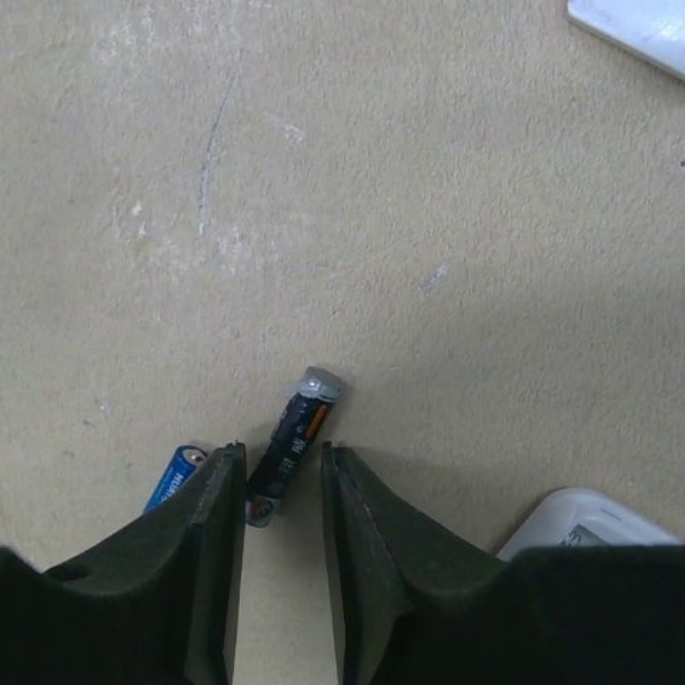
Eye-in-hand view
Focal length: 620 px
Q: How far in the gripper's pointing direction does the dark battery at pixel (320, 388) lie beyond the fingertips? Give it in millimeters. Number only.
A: 9
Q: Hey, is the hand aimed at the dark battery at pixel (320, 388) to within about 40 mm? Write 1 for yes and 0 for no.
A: 1
